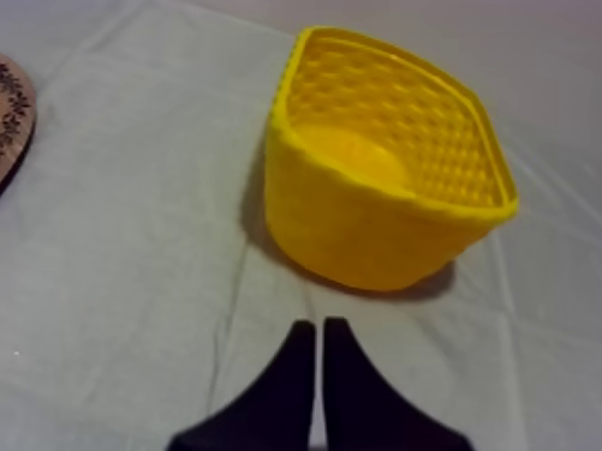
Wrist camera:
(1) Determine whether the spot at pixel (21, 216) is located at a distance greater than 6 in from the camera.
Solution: yep
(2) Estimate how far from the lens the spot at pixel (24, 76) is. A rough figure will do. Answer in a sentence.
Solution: The z-distance from the camera to the spot at pixel (24, 76) is 37 cm.
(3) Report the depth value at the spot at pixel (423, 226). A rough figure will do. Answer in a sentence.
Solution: The estimated depth of the spot at pixel (423, 226) from the camera is 26 cm.
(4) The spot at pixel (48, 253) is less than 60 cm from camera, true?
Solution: yep
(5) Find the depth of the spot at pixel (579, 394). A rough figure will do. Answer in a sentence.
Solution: In this image, the depth of the spot at pixel (579, 394) is roughly 32 cm.
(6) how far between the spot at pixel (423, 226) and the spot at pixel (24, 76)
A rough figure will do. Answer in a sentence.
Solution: The vector from the spot at pixel (423, 226) to the spot at pixel (24, 76) has a length of 38 cm.
